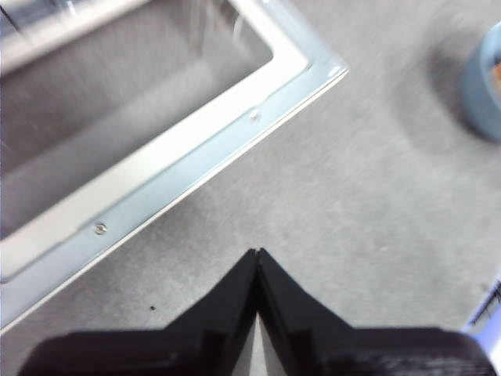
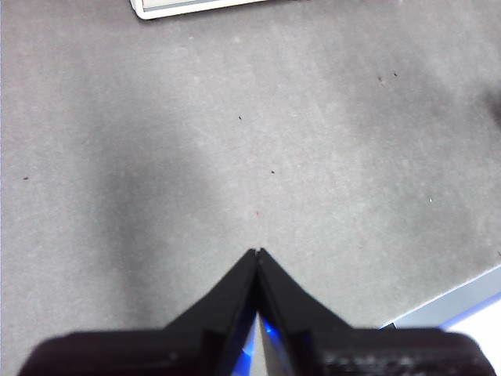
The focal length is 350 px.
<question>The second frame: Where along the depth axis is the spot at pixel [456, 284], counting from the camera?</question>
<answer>The scene depth at the spot at pixel [456, 284] is 14.9 inches.</answer>
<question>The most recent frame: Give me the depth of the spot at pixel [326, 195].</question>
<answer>The photo places the spot at pixel [326, 195] at a depth of 15.1 inches.</answer>
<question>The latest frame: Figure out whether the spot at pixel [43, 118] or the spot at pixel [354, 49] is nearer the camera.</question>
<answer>Between the spot at pixel [354, 49] and the spot at pixel [43, 118], the one more in the foreground is the spot at pixel [43, 118].</answer>
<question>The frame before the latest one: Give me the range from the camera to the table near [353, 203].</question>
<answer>The table near [353, 203] has a depth from the camera of 11.7 inches.</answer>
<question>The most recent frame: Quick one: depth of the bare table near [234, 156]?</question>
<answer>Seen from the camera, the bare table near [234, 156] lies at a depth of 14.9 inches.</answer>
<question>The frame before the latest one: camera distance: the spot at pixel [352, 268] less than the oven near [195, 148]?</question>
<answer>No</answer>
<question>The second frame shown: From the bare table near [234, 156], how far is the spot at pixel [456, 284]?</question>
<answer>The vector from the bare table near [234, 156] to the spot at pixel [456, 284] has a length of 10.7 inches.</answer>
